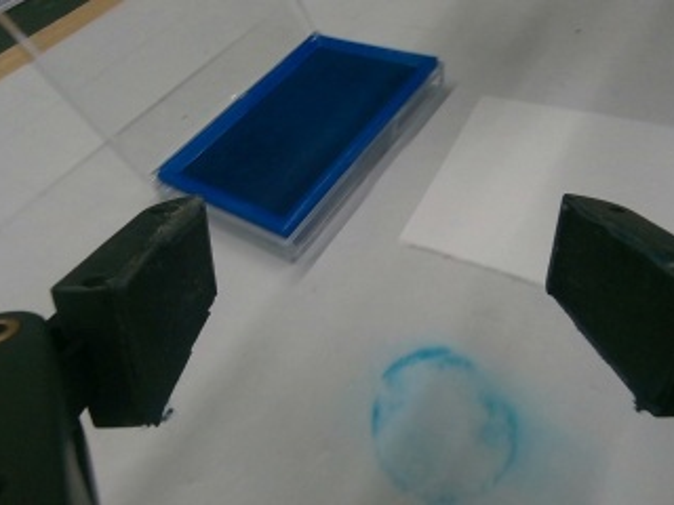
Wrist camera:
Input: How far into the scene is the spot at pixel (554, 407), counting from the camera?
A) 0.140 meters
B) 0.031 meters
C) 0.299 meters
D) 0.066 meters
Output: A
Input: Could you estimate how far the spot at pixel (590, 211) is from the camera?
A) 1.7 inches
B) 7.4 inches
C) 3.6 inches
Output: C
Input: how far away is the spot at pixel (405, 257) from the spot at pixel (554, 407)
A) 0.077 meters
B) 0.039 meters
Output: A
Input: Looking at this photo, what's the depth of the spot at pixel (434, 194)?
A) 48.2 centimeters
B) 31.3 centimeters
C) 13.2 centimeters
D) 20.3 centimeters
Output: D
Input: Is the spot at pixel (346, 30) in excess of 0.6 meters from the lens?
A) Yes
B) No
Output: B
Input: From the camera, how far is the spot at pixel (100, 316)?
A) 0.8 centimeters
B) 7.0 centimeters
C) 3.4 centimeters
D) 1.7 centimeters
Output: B
